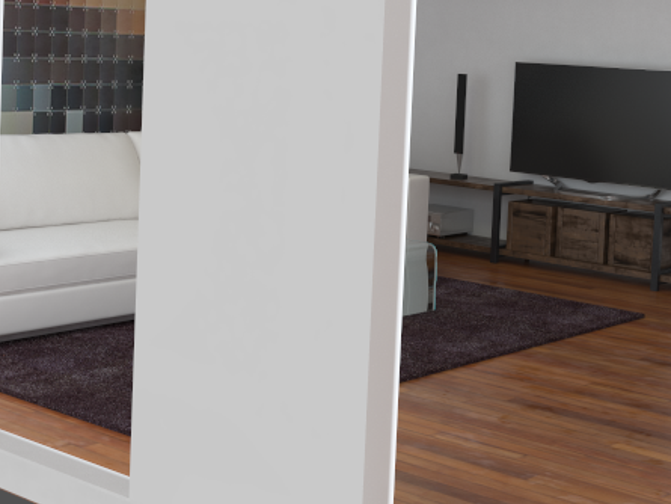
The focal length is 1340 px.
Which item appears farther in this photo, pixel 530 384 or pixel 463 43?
pixel 463 43

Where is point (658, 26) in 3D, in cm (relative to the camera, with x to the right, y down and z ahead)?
(194, -135, 786)

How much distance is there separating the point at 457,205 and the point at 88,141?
3053 mm

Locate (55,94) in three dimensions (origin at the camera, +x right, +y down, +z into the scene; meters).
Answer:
(-1.53, -0.87, 7.46)

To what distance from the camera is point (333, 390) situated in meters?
3.04

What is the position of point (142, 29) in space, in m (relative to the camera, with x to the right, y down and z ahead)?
(-1.12, -1.30, 7.83)

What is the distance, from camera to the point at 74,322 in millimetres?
6005

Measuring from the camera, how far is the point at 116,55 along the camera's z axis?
7721 millimetres

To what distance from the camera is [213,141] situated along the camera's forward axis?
324cm

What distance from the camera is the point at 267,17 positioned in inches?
121

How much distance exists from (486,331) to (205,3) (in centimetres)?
343

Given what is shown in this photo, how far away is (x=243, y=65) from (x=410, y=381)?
8.46 feet

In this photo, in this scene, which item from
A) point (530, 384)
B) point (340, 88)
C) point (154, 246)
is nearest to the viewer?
point (340, 88)

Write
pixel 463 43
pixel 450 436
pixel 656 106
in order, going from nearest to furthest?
pixel 450 436 < pixel 656 106 < pixel 463 43

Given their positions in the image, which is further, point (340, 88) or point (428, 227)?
point (428, 227)

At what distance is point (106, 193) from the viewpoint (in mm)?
6720

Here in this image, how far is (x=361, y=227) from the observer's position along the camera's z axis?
2.94 meters

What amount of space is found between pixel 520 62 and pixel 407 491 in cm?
468

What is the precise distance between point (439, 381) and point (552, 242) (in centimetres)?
288

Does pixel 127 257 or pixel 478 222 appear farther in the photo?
pixel 478 222

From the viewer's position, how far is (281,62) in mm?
3067

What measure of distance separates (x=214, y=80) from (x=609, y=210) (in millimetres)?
5220

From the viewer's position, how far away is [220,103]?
127 inches
